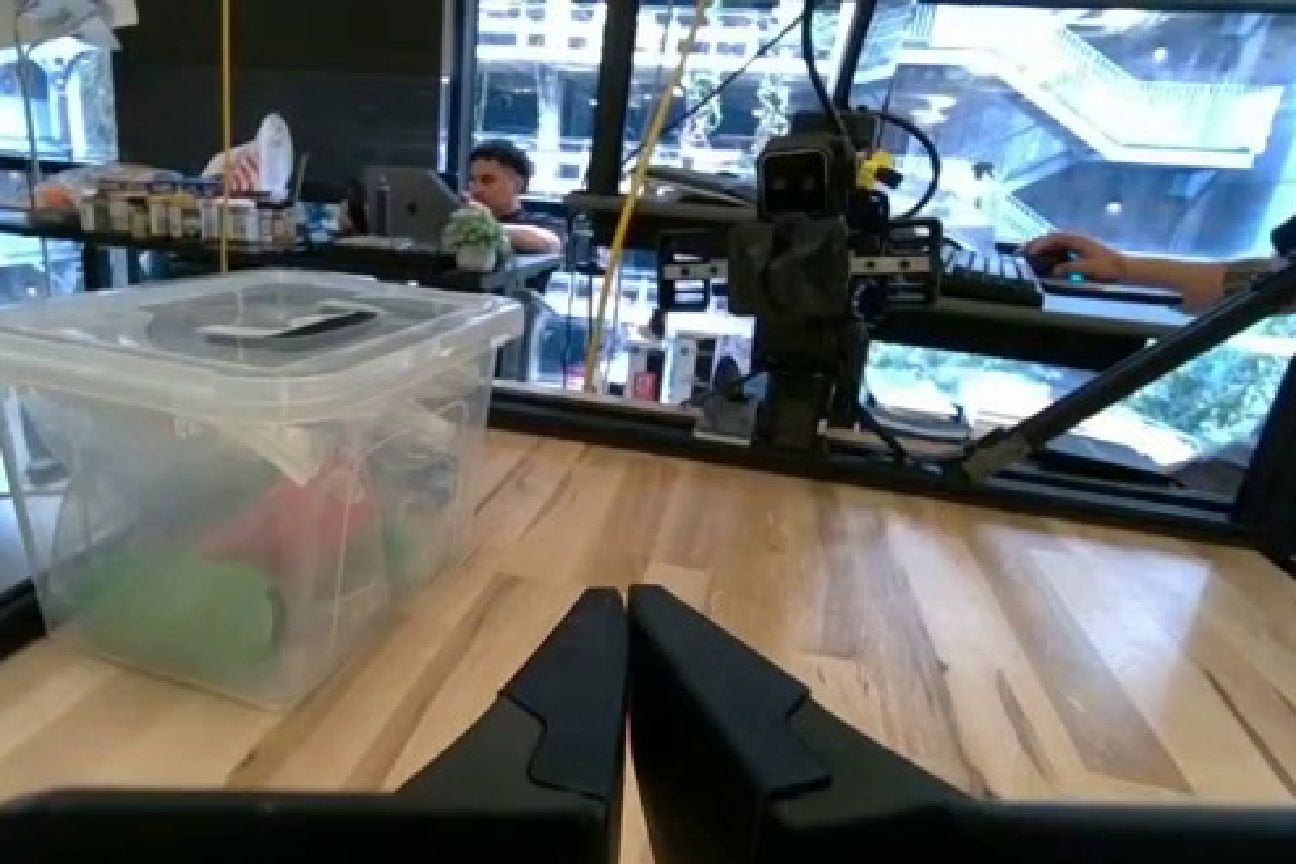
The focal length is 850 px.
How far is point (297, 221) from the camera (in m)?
2.36
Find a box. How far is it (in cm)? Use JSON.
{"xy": [250, 404], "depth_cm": 33.0}
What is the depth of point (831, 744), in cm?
6.5
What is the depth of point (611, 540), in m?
0.57
